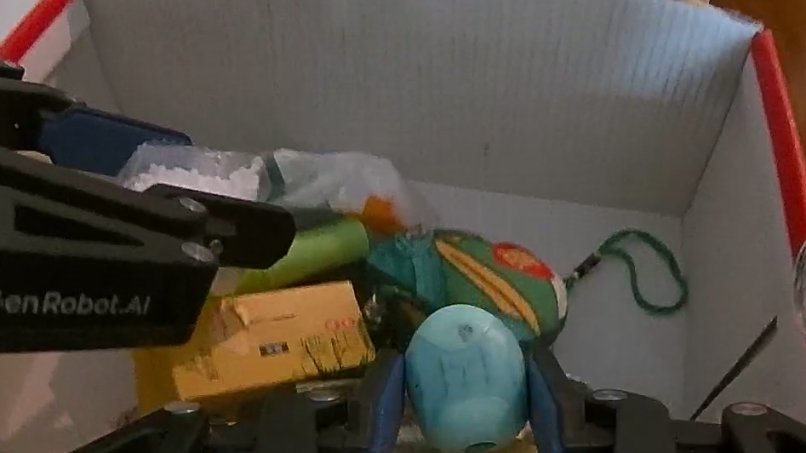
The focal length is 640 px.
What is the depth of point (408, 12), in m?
0.223
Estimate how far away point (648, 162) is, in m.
0.258
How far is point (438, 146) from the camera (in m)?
0.269
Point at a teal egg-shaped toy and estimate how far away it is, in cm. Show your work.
Position in the image: (463, 362)
Edge pixels: (443, 307), (490, 448)
Size in pixels = sqrt((490 - 443)^2 + (448 - 307)^2) = 149 px
Physical size: about 3.4 cm
Distance = focal length * physical size / size in pixels = 640 * 3.4 / 149 = 14.6 cm
